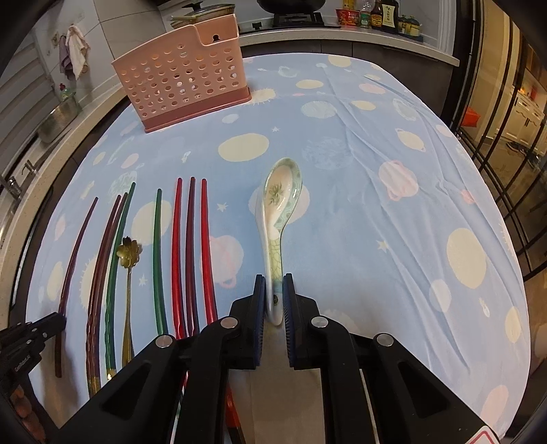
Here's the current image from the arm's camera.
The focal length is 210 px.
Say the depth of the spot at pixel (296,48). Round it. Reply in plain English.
Depth: 55 cm.
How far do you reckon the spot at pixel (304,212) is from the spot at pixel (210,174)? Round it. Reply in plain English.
Roughly 10 cm in a straight line.
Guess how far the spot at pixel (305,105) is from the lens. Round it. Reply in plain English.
Looks like 24 cm.
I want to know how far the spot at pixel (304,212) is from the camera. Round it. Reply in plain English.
16 cm, roughly.
